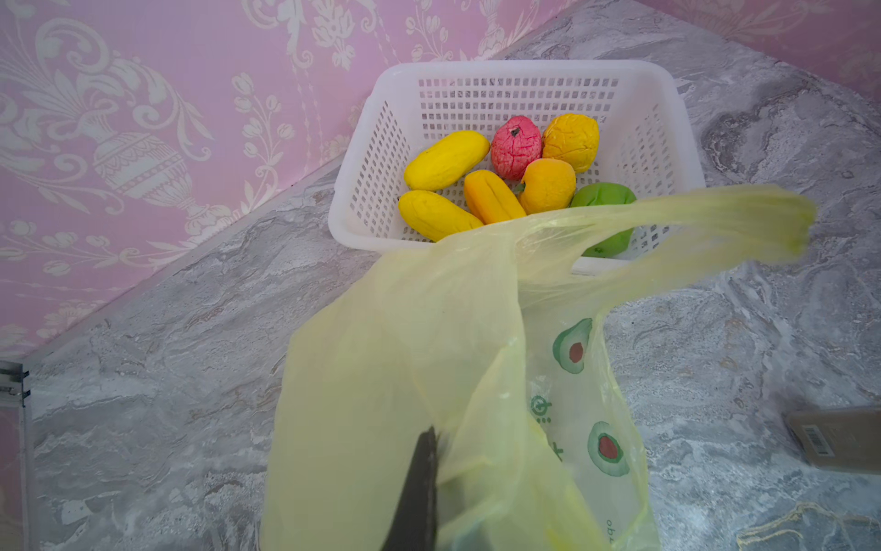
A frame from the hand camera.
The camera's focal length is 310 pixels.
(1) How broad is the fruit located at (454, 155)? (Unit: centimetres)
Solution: 5.4
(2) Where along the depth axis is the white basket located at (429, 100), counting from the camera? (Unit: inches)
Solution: 16.4
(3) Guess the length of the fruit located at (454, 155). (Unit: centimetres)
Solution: 11.8
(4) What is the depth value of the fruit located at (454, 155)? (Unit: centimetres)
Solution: 40.5
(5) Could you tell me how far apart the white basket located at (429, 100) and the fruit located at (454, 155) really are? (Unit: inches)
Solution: 3.2
